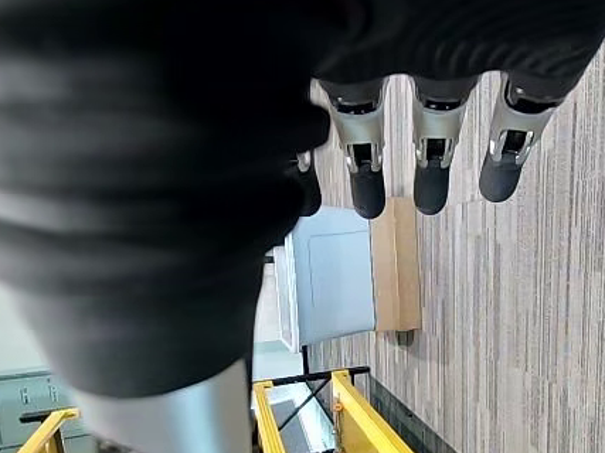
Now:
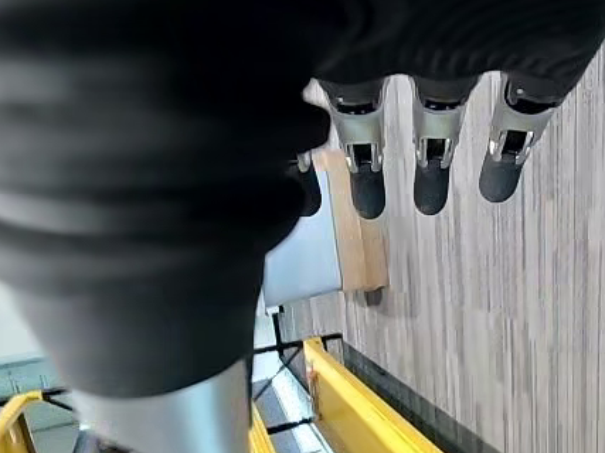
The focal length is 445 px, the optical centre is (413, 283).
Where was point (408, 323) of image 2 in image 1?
[439, 368]
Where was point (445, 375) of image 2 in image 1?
[475, 428]
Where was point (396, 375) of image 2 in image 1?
[423, 419]
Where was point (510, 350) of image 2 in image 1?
[547, 414]
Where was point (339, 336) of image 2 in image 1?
[367, 370]
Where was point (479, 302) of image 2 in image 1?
[516, 360]
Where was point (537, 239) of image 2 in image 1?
[582, 307]
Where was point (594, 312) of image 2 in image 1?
out of view
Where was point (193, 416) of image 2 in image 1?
on the gripper
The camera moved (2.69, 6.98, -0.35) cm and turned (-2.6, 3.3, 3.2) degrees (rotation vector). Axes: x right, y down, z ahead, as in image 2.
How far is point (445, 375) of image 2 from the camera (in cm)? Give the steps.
Same point in image 1: (475, 428)
Lens distortion: small
With the camera's turn undone = (475, 428) rotated by (2.6, -3.3, -3.2) degrees = (456, 402)
Shift in y = 402 - 375 = 27 px
Pixels from centre = 402 - 283 = 119 px
Depth = (focal length * move down - pixels from centre * move ahead) / shift = (445 * 6.98 - 119 * (-0.35)) / 27 = (3106.1 - (-41.65)) / 27 = 3147.75 / 27 = 116.6 cm
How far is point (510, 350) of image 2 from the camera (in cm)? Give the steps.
Same point in image 1: (547, 414)
Lens distortion: small
With the camera's turn undone = (547, 414) rotated by (2.6, -3.3, -3.2) degrees = (524, 384)
Shift in y = 384 - 350 = 34 px
Pixels from centre = 384 - 283 = 101 px
Depth = (focal length * move down - pixels from centre * move ahead) / shift = (445 * 6.98 - 101 * (-0.35)) / 34 = (3106.1 - (-35.35)) / 34 = 3141.45 / 34 = 92.4 cm
